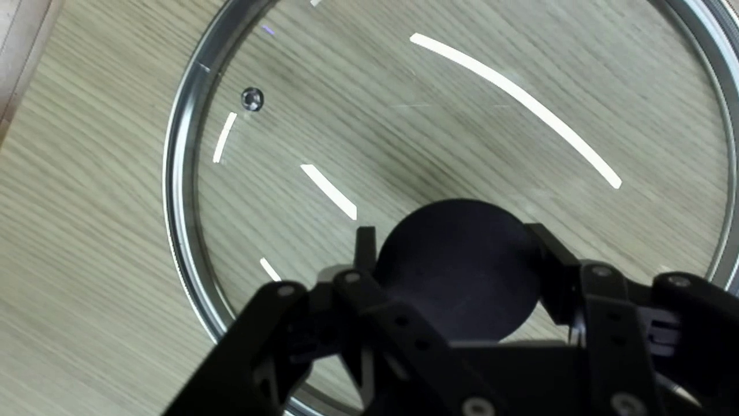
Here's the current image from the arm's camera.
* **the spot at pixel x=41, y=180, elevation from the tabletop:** 0.00 metres
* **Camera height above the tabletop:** 0.20 metres
